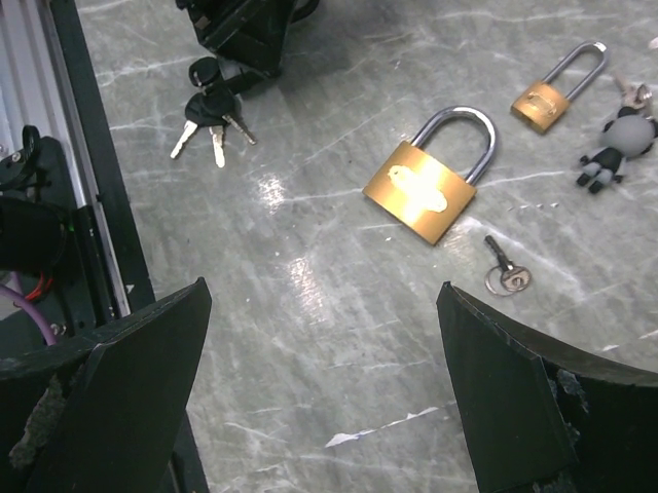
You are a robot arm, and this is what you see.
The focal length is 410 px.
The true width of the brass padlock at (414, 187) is 6.0 cm.
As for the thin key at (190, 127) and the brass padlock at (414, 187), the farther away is the thin key.
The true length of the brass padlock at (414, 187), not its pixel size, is 9.9 cm.
